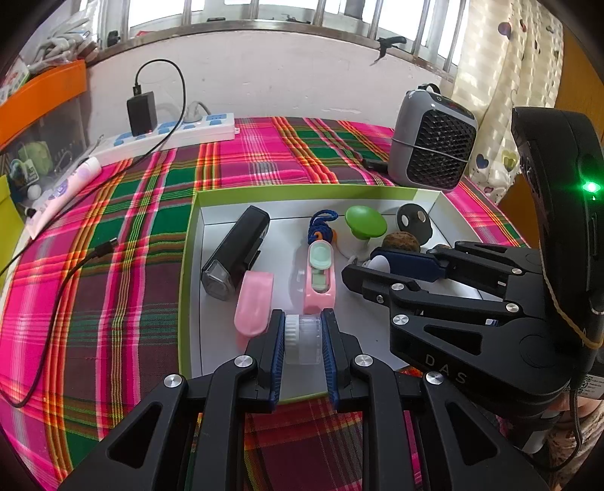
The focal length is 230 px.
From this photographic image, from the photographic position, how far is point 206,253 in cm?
16.2

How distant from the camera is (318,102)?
0.446m

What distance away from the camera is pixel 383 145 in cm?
37.1

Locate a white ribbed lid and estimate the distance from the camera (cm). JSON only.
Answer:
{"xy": [292, 338], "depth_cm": 10.2}

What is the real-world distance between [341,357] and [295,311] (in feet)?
0.225

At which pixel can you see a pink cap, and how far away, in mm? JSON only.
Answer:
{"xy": [254, 302], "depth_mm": 117}

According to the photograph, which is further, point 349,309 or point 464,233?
point 464,233

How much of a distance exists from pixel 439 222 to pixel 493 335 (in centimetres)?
18.2

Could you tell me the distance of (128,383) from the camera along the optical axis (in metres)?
0.095

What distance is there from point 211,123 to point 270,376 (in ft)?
1.109

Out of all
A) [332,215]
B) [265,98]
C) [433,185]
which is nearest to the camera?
[332,215]

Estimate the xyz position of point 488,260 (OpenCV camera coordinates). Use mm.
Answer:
(113, 2, 109)

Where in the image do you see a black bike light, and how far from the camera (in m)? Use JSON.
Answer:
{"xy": [236, 257], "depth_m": 0.133}

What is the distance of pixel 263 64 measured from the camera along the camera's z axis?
349 mm

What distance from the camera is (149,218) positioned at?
0.593 feet

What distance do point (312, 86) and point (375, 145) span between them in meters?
0.217

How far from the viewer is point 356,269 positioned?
0.143 meters

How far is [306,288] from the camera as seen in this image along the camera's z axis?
13.4 cm

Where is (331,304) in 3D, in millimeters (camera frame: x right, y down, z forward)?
(17, 27, 133)

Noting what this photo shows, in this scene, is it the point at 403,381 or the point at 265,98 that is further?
the point at 265,98
